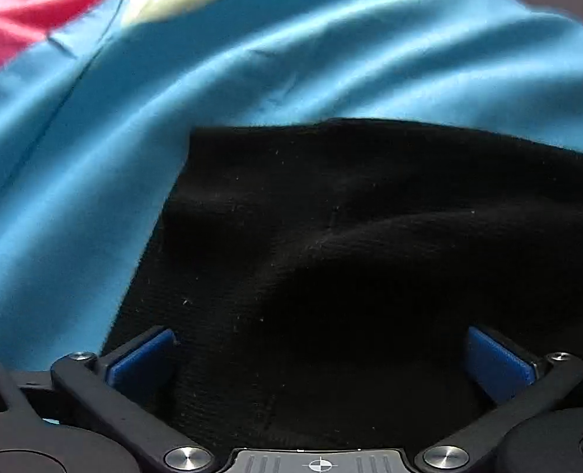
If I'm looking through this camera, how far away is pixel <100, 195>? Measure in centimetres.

17.6cm

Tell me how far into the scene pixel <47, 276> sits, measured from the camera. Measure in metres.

0.160m

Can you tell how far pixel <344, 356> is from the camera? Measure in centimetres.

13.8cm

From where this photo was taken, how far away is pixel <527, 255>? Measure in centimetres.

14.1cm

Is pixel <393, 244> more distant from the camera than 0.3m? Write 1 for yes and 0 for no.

0

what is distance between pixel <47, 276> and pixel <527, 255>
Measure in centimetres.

18.6cm

